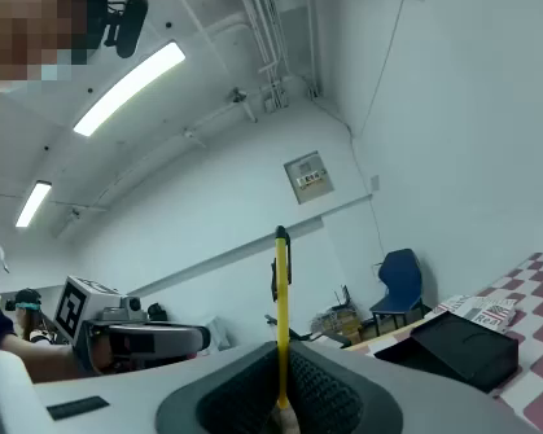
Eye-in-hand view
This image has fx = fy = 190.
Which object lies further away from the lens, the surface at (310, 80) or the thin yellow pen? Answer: The surface at (310, 80).
